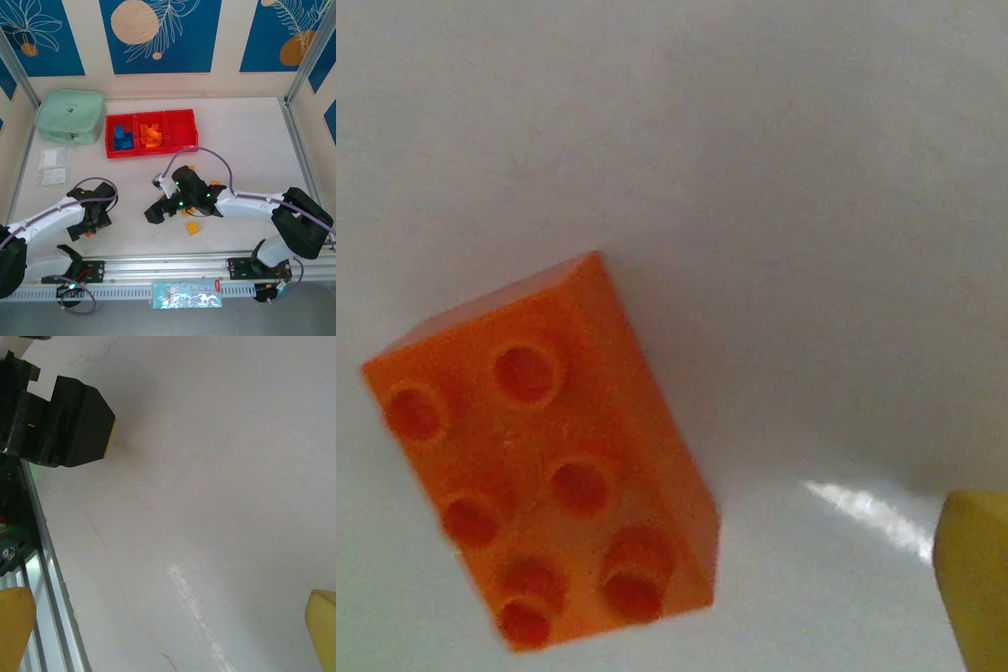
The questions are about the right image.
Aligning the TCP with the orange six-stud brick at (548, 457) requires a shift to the left.
